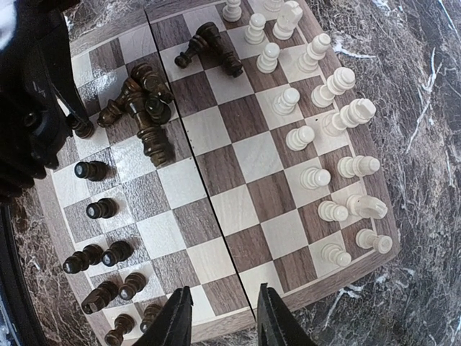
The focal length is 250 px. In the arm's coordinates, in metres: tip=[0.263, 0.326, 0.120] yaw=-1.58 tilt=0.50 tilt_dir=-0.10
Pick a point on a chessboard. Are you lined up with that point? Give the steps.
Chessboard: at (223, 221)
Spot straight below the gripper: (219, 250)
Error right in the picture ≈ 0.003 m
Error up in the picture ≈ 0.021 m
Picture right, in the arm's axes = (cos(yaw), sin(yaw)) = (cos(-1.58), sin(-1.58)) = (-0.009, -1.000)
Picture up, in the arm's axes = (-sin(yaw), cos(yaw)) = (1.000, -0.009)
Move = error right × picture right + error up × picture up = 0.003 × (-0.009, -1.000) + 0.021 × (1.000, -0.009) = (0.021, -0.003) m
Target = tip + move = (0.263, 0.326) + (0.021, -0.003) = (0.284, 0.323) m
Length of the move = √(0.021² + (-0.003)²) = 0.021 m
Lined up (within 0.02 m)? 0.021 ≥ 0.02, so no
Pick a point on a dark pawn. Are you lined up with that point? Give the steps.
Dark pawn: at (79, 262)
Spot straight below the gripper: (219, 250)
Error right in the picture ≈ -0.095 m
Error up in the picture ≈ -0.005 m
Picture right, in the arm's axes = (cos(yaw), sin(yaw)) = (cos(-1.58), sin(-1.58)) = (-0.009, -1.000)
Picture up, in the arm's axes = (-sin(yaw), cos(yaw)) = (1.000, -0.009)
Move = error right × picture right + error up × picture up = -0.095 × (-0.009, -1.000) + (-0.005) × (1.000, -0.009) = (-0.004, 0.095) m
Target = tip + move = (0.263, 0.326) + (-0.004, 0.095) = (0.259, 0.421) m
Length of the move = √((-0.004)² + 0.095²) = 0.095 m
Lined up (within 0.02 m)? 0.095 ≥ 0.02, so no
